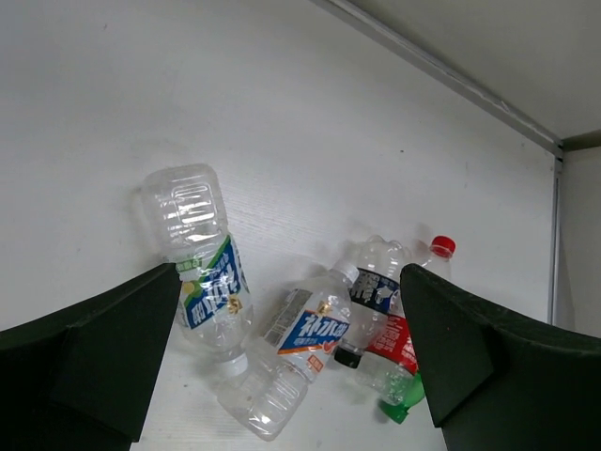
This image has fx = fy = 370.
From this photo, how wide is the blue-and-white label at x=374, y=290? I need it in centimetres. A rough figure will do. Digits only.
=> 5
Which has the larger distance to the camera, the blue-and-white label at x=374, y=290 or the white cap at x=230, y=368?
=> blue-and-white label
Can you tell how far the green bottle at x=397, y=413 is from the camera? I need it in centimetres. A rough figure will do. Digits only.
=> 45
